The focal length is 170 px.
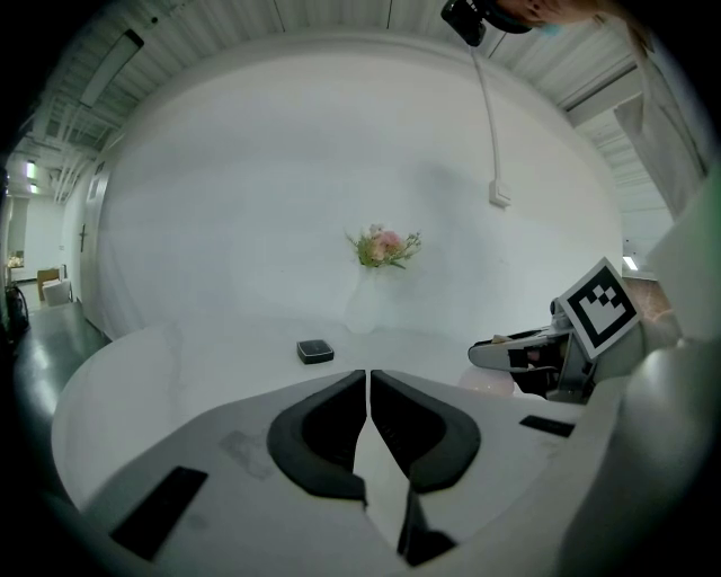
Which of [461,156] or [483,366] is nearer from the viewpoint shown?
[483,366]

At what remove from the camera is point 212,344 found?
0.895 feet

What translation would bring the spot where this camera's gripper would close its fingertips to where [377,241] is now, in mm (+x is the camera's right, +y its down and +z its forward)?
(30, -172, 314)

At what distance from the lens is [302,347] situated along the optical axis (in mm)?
321

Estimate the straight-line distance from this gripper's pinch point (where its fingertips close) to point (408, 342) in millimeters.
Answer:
404

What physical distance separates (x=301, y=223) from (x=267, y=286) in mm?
244

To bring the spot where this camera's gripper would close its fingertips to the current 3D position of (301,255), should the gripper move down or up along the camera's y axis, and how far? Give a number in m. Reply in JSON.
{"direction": "up", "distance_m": 0.162}

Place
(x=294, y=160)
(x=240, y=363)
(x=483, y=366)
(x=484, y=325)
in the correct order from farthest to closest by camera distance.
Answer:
(x=484, y=325) > (x=294, y=160) > (x=240, y=363) > (x=483, y=366)

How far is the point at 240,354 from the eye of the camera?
0.27 m

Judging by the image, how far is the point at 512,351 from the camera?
0.460 ft

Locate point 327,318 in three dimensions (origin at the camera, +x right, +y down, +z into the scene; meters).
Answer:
(-0.120, 0.101, 0.558)

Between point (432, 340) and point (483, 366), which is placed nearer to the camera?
point (483, 366)

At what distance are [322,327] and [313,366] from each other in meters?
0.20

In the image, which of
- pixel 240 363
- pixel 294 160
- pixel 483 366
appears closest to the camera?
pixel 483 366

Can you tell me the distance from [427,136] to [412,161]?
0.465 ft

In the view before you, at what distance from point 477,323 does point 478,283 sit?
6.20 inches

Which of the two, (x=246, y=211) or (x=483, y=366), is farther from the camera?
(x=246, y=211)

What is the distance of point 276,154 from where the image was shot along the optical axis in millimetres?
488

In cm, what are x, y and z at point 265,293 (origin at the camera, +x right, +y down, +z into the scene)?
(-34.0, 1.8, 54.6)

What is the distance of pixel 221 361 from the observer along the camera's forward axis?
23.7 cm

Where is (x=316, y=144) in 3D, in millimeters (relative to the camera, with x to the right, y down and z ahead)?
(-167, -511, 488)

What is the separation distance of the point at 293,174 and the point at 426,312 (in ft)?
2.19

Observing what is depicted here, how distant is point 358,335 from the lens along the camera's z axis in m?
0.48

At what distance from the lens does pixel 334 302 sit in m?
0.55

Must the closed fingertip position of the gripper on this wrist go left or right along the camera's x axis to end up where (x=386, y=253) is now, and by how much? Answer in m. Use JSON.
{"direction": "right", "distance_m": 0.054}

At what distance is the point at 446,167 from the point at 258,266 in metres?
0.76

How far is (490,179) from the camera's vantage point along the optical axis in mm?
513
